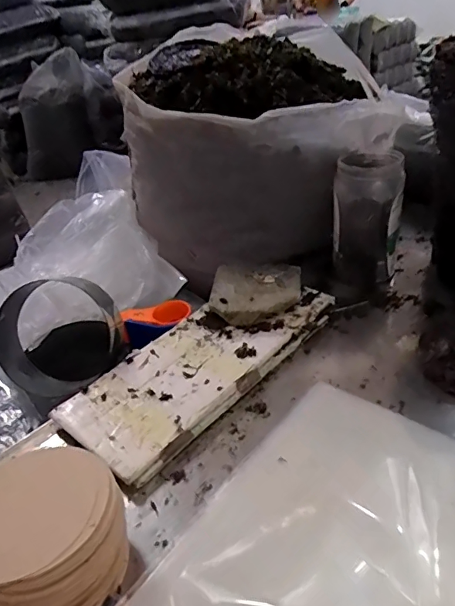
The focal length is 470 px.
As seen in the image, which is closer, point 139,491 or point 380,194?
point 139,491

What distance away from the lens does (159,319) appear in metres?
0.970

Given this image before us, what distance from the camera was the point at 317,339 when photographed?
2.517ft

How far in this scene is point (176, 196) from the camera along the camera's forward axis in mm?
1020

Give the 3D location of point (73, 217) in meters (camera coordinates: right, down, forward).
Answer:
(-0.355, -0.197, 1.085)

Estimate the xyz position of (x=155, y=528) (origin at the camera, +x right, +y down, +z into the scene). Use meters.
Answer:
(-0.080, 0.250, 0.520)

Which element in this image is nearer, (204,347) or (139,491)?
(139,491)

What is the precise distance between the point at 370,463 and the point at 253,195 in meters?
0.575

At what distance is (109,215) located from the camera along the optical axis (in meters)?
1.131

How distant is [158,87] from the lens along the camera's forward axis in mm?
1040

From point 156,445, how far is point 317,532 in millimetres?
214

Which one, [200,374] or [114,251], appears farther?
[114,251]

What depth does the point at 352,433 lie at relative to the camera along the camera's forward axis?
0.579 m

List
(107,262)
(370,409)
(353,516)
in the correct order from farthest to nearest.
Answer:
(107,262) > (370,409) > (353,516)

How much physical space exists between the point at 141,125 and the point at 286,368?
1.840 feet

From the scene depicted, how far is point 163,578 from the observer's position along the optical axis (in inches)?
18.02

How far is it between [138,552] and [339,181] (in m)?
0.665

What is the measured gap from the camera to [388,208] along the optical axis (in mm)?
801

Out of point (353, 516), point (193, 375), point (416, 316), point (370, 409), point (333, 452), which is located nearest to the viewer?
point (353, 516)

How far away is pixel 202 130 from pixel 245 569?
0.702 metres

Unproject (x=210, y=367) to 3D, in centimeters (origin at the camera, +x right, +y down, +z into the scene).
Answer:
(-2.6, 9.7, 70.2)

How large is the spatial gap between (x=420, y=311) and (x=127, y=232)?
0.669 meters

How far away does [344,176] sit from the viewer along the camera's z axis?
835 millimetres
